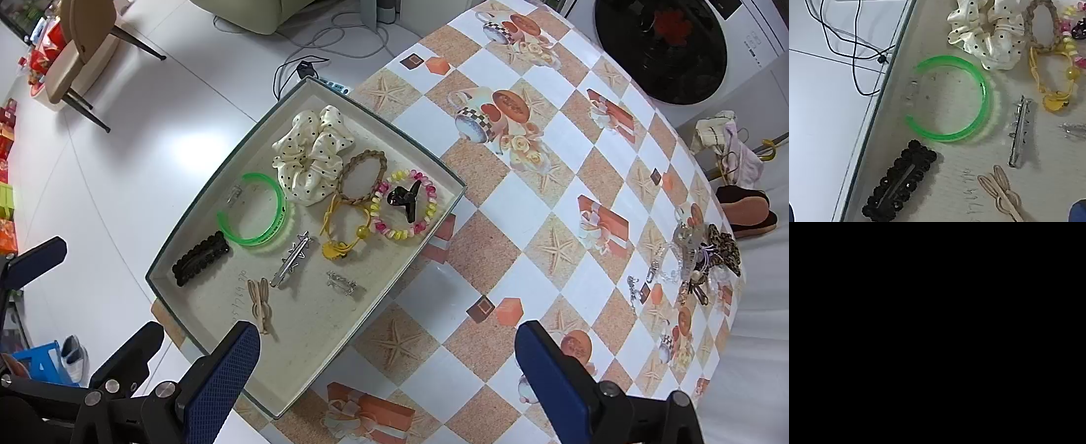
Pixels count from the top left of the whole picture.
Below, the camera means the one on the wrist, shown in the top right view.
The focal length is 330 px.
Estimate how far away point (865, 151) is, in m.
0.264
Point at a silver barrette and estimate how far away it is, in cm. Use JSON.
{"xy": [1020, 131], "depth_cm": 27.4}
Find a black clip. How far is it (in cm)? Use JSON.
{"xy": [900, 187], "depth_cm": 27.3}
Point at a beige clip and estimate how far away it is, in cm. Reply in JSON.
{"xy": [1001, 195], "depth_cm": 26.8}
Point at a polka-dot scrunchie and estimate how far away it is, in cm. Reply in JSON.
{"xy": [988, 19], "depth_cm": 28.2}
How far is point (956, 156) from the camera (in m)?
0.281
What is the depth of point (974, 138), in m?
0.284
